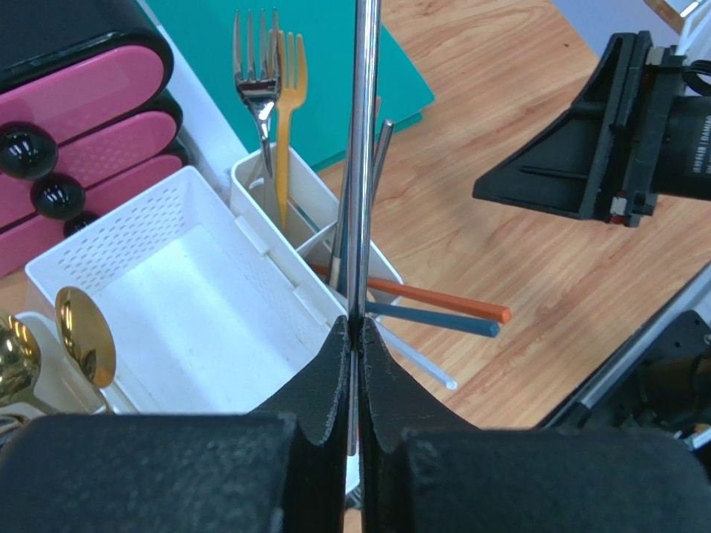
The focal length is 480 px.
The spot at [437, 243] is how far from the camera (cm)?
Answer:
46.8 cm.
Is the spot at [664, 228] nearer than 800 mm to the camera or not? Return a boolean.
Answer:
True
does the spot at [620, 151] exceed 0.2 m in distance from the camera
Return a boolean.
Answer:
True
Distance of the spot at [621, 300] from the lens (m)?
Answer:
0.498 m.
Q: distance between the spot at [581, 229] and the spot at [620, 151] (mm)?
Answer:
260 mm.
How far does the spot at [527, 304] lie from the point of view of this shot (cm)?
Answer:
47.1 cm.
